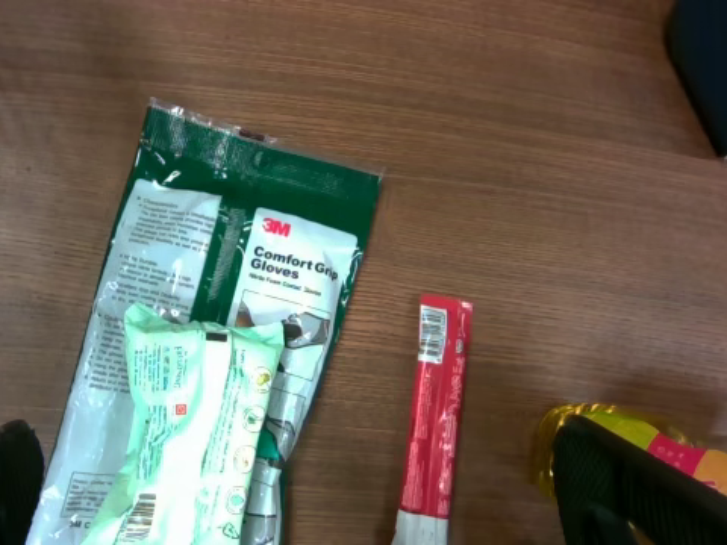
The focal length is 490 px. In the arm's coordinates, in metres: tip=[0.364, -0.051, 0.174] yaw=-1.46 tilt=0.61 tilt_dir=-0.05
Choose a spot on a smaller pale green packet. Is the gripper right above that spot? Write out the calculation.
Smaller pale green packet: pixel (191, 401)
Where the gripper would land: (262, 385)
Gap right in the image ≈ -0.034 m
Gap up in the image ≈ -0.008 m
Image right, in the arm's axes = (cos(yaw), sin(yaw)) = (cos(-1.46), sin(-1.46)) = (0.111, -0.994)
Image up, in the arm's axes = (-sin(yaw), cos(yaw)) = (0.994, 0.111)
Move = gap right × image right + gap up × image up = -0.034 × (0.111, -0.994) + (-0.008) × (0.994, 0.111) = (-0.012, 0.033) m
Goal = tip + move = (0.364, -0.051) + (-0.012, 0.033) = (0.352, -0.018) m
Distance to move = √((-0.012)² + 0.033²) = 0.035 m
Lined up (within 0.02 m)? 0.035 ≥ 0.02, so no
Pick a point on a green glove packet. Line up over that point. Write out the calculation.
Green glove packet: pixel (265, 259)
Where the gripper would land: (262, 385)
Gap right in the image ≈ 0.001 m
Gap up in the image ≈ 0.065 m
Image right, in the arm's axes = (cos(yaw), sin(yaw)) = (cos(-1.46), sin(-1.46)) = (0.111, -0.994)
Image up, in the arm's axes = (-sin(yaw), cos(yaw)) = (0.994, 0.111)
Move = gap right × image right + gap up × image up = 0.001 × (0.111, -0.994) + 0.065 × (0.994, 0.111) = (0.065, 0.006) m
Goal = tip + move = (0.364, -0.051) + (0.065, 0.006) = (0.429, -0.045) m
Distance to move = √(0.065² + 0.006²) = 0.065 m
Lined up already (within 0.02 m)? 0.065 ≥ 0.02, so no
